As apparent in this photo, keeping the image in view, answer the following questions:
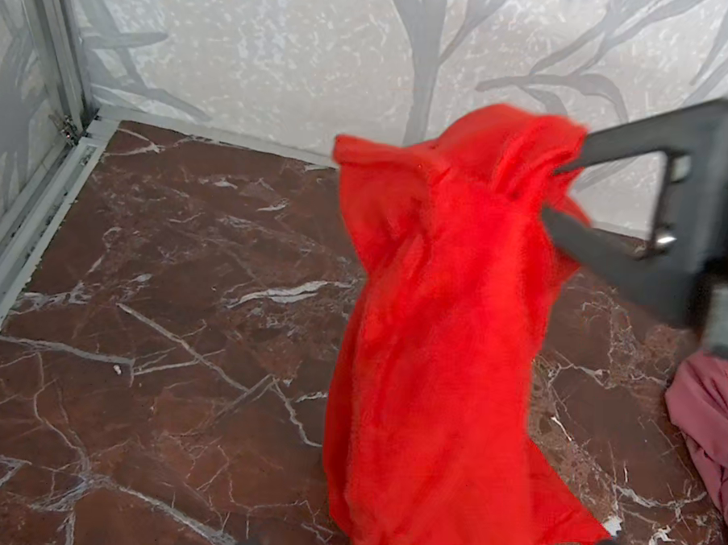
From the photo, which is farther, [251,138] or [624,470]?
[251,138]

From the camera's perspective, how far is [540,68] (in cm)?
59.8

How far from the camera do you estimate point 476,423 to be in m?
0.201

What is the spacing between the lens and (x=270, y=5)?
23.05 inches

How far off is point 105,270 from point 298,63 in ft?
0.952

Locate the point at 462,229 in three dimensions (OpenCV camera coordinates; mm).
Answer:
(35, -14, 186)

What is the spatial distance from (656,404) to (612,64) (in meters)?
0.360

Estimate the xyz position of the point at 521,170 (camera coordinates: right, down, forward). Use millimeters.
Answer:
(55, -33, 181)

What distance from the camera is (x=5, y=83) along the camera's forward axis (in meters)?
0.581

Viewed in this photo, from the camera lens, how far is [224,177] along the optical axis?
2.101 feet

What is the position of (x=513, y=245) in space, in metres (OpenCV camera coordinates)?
(0.053, -0.009, 0.183)

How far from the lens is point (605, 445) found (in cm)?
51.7

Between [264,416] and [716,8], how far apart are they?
1.941 feet

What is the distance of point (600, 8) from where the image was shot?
0.542 m

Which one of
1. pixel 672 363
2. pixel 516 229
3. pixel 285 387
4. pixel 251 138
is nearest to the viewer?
pixel 516 229

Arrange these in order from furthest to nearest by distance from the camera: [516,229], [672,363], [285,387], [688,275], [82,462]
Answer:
[672,363] → [285,387] → [82,462] → [516,229] → [688,275]

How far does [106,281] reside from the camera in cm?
53.7

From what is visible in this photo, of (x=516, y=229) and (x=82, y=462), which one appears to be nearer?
(x=516, y=229)

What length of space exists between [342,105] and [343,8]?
0.368ft

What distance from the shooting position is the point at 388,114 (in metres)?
0.666

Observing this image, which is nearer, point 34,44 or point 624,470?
point 624,470

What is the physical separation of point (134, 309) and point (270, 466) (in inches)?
7.34

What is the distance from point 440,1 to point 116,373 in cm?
45.4
